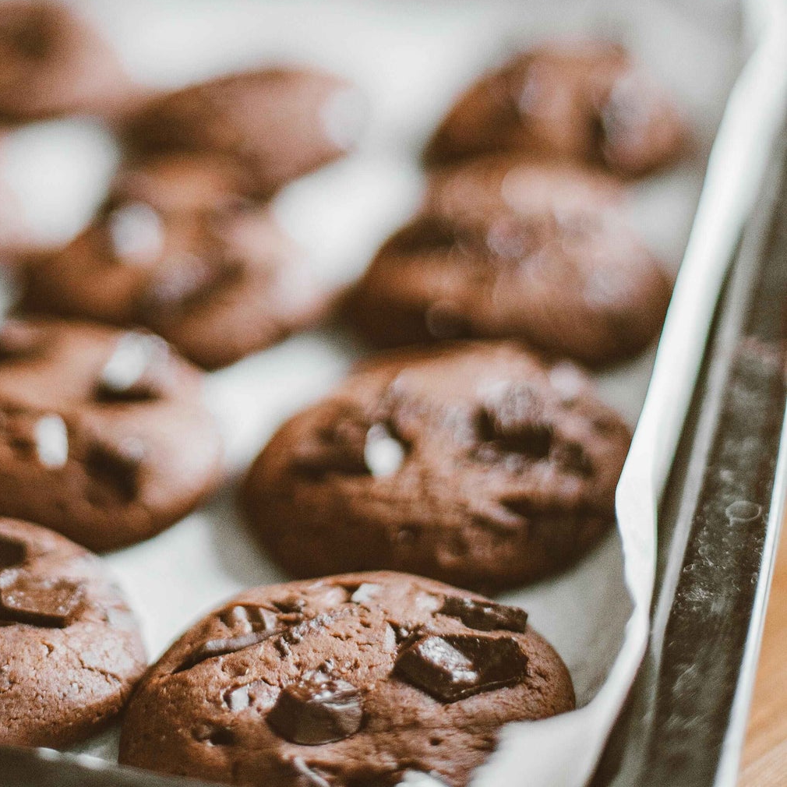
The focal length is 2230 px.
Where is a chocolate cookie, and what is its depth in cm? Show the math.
Position in the image: (344, 687)
Opposite edges: (128, 714), (562, 663)
Apparent size = √((562 - 128)² + (714 - 663)²) = 437 px
True size ≈ 7.8 cm
Distance = focal length × true size / apparent size = 2230 × 7.8 / 437 = 39.8 cm
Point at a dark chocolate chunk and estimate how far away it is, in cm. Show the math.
Position in the image: (461, 665)
Opposite edges: (394, 667), (526, 663)
Apparent size = √((526 - 394)² + (667 - 663)²) = 132 px
True size ≈ 2.3 cm
Distance = focal length × true size / apparent size = 2230 × 2.3 / 132 = 38.9 cm
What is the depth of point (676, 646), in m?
0.37
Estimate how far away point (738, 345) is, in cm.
43.5
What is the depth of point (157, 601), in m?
0.44
